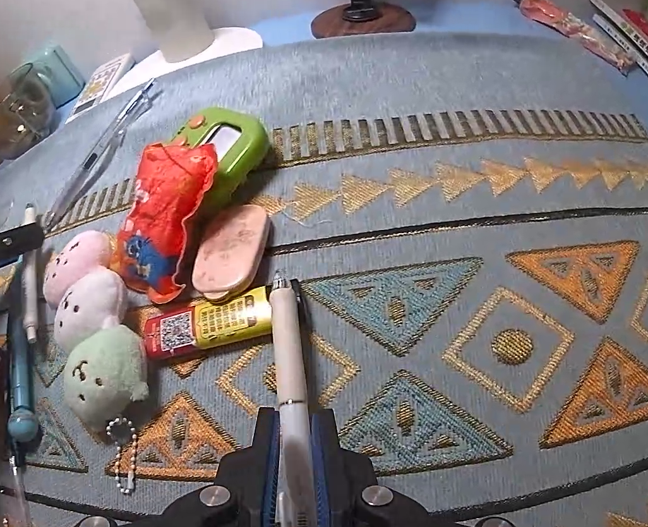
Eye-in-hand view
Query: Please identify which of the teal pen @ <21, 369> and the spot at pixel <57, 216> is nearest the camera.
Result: Pretty sure it's the teal pen @ <21, 369>.
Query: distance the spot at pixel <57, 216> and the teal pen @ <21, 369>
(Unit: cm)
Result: Estimated: 12.7 centimeters.
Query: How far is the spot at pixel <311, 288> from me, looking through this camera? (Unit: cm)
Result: 17.9 centimeters.
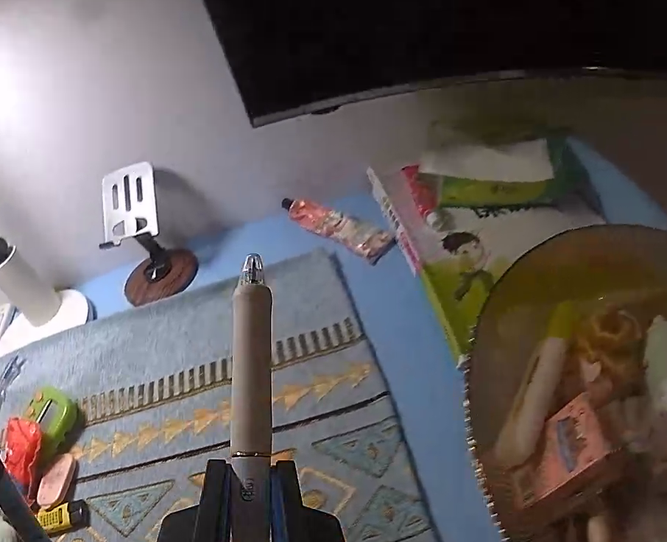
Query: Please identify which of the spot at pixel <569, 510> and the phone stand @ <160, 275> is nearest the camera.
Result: Pretty sure it's the spot at pixel <569, 510>.
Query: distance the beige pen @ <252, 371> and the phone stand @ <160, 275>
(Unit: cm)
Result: Estimated: 39.7 centimeters.
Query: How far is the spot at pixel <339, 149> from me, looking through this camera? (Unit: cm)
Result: 50.0 centimeters.
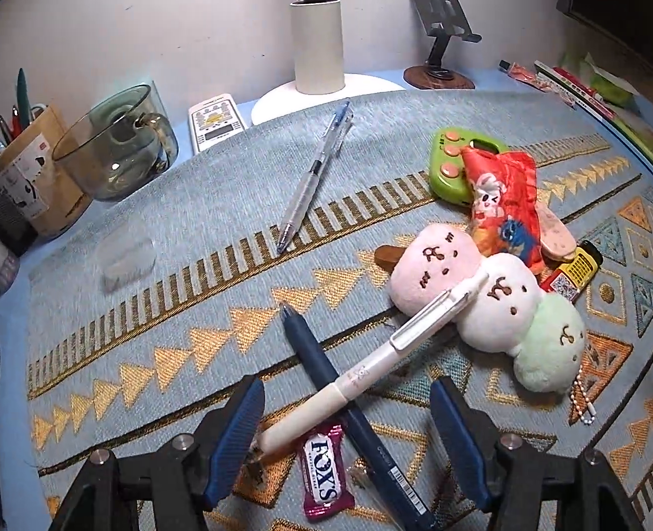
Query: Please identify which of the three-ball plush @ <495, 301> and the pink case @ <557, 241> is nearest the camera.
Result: Pretty sure it's the three-ball plush.
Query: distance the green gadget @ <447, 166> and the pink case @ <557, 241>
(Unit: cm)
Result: Estimated: 8.8 centimeters.
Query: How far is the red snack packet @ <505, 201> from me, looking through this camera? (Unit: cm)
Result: 15.3 centimeters.
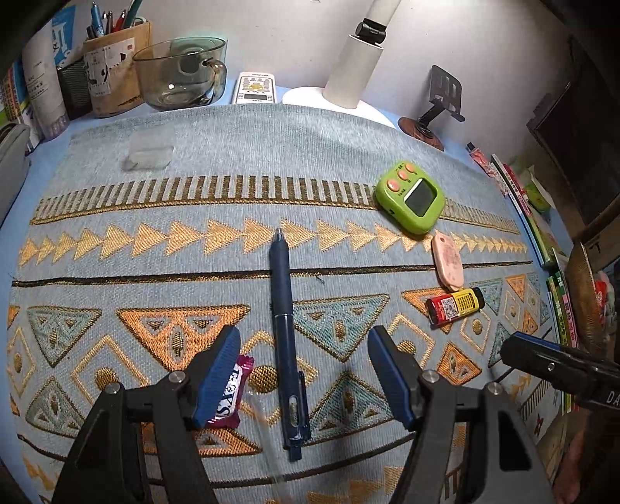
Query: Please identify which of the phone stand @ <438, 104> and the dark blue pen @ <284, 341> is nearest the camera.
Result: Pretty sure it's the dark blue pen.
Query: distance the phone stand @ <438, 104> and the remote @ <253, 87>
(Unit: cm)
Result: Estimated: 25.9 centimeters.
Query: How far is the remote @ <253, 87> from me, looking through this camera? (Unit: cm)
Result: 23.0 centimeters.
